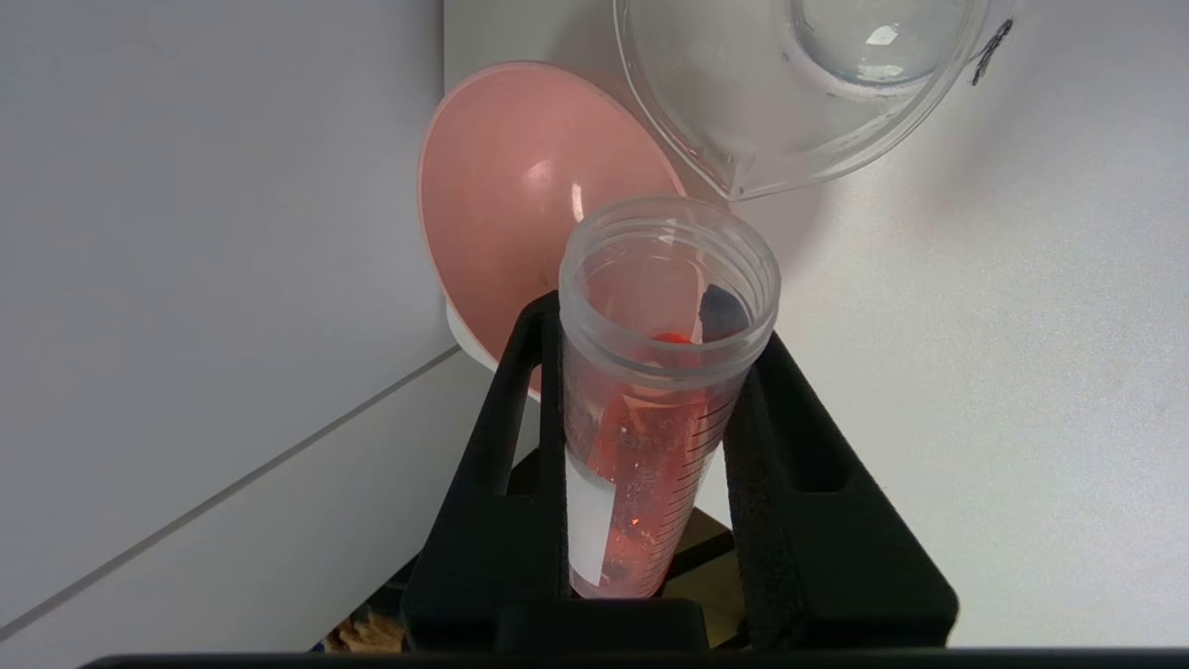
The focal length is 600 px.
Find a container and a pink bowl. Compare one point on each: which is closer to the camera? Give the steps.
Container: pixel (666, 384), depth: about 9.3 cm
Pink bowl: pixel (539, 151), depth: about 27.2 cm
Comparison: 9.3 < 27.2
Closer: container
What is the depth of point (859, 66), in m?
0.213
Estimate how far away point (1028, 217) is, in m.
0.206
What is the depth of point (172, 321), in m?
0.273
